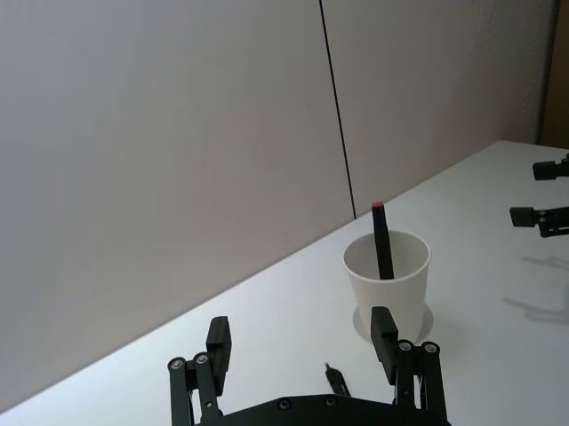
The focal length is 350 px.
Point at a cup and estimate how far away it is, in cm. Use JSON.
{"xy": [402, 293], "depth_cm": 33.6}
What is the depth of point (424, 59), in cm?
60.3
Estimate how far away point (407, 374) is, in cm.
14.5
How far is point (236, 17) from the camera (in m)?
0.438
